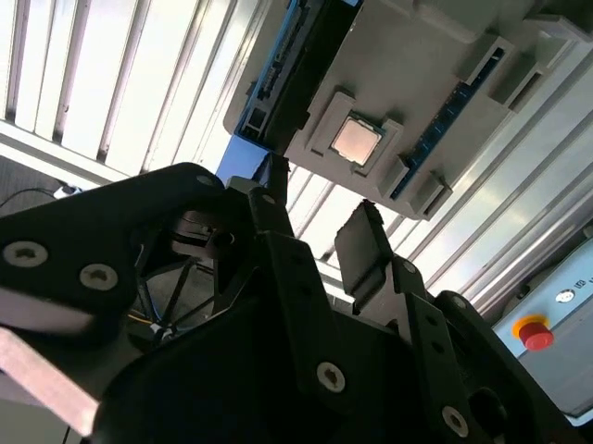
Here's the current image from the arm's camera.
whats closer to the camera the spot at pixel [187, 244] or the spot at pixel [178, 96]
the spot at pixel [187, 244]
What's the depth of the spot at pixel [43, 58] in this frame?
roughly 294 millimetres
From where this photo was taken, how far away is the spot at pixel [535, 89]?
roughly 269 millimetres
Find which of the spot at pixel [229, 159] and the spot at pixel [270, 196] lies farther from the camera.
the spot at pixel [229, 159]
How far is the spot at pixel [367, 309] from where the picture was taken?
roughly 121 millimetres
Could you work out the distance between the spot at pixel [535, 89] and the spot at pixel [178, 96]?
roughly 279 millimetres
